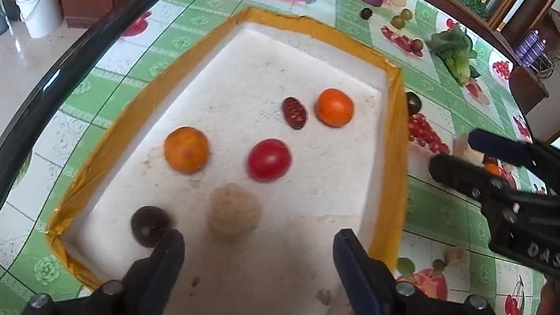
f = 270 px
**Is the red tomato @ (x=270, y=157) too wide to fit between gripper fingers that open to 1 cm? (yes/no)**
yes

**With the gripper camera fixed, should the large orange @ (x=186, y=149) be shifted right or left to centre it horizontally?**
right

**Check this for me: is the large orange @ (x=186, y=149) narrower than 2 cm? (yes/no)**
no

